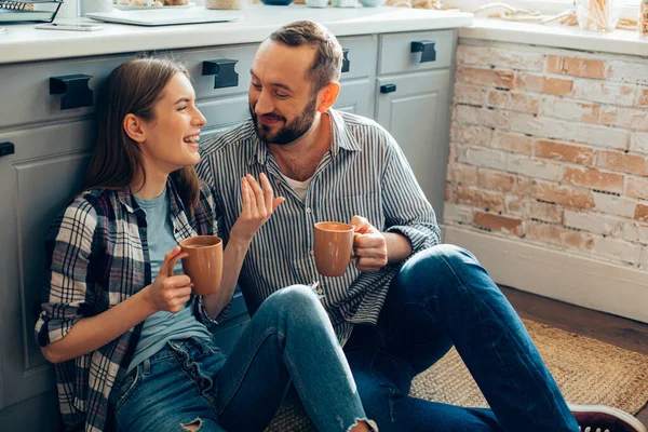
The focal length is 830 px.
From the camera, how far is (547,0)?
2.99 meters

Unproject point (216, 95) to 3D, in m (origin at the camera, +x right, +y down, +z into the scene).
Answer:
(-0.24, -0.27, 1.88)

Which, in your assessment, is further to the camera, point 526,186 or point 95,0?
point 526,186

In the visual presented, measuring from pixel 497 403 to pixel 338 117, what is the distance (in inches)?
27.7

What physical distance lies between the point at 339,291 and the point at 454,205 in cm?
114

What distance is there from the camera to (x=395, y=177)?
1.87 m

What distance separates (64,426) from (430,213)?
893 millimetres

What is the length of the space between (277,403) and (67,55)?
0.73m

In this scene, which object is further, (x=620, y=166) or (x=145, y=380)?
(x=620, y=166)

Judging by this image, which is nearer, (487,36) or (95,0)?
(95,0)

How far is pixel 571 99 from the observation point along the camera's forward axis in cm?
252

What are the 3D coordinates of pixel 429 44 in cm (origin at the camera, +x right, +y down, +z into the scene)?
(32, -52, 254)

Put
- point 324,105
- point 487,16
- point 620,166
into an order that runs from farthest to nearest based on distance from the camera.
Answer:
point 487,16 > point 620,166 > point 324,105

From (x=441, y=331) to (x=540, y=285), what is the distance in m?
1.14

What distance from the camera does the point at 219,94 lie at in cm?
189

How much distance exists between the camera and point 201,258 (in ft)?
4.59

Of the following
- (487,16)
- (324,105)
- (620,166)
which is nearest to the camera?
(324,105)

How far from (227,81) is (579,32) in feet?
4.00

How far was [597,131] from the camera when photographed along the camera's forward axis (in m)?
2.49

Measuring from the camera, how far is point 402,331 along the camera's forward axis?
5.65ft

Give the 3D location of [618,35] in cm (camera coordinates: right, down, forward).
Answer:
(89, -55, 252)

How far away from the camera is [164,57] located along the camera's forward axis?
171 centimetres

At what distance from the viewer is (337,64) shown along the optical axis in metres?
1.80
